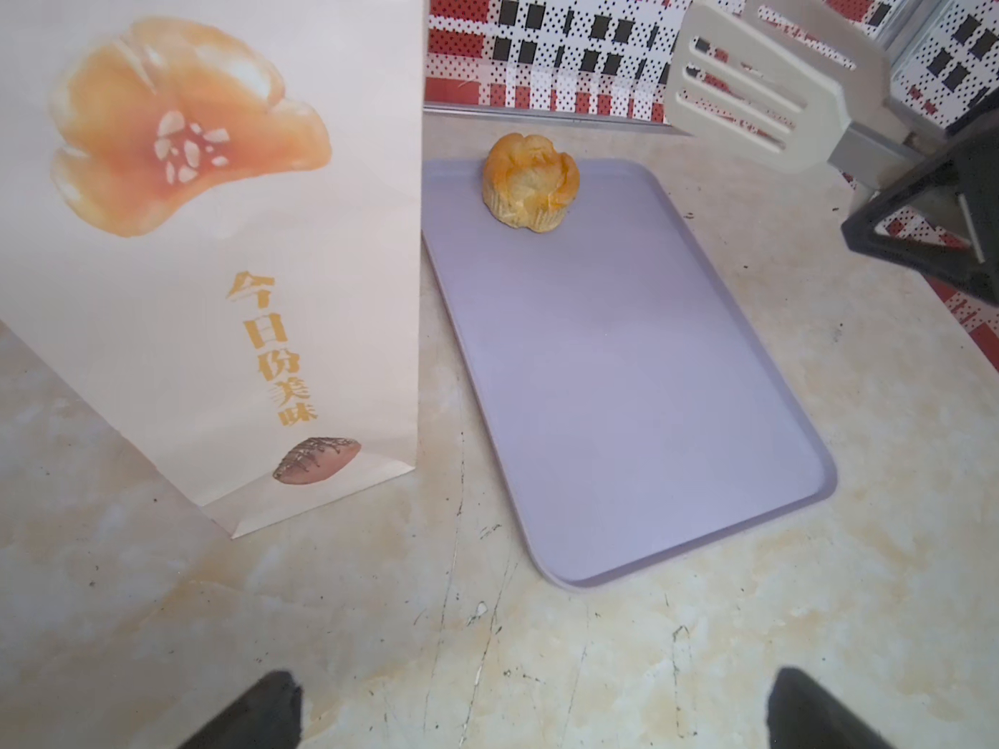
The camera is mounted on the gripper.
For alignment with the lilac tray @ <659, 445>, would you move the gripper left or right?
right
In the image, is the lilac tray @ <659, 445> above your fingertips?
yes
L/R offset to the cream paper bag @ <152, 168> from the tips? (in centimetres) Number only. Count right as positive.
-9
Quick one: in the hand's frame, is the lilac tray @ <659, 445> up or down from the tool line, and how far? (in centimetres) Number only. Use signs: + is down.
9
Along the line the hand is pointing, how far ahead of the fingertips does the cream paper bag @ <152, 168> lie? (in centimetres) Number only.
6
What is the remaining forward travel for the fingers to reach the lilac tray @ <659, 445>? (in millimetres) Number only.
258
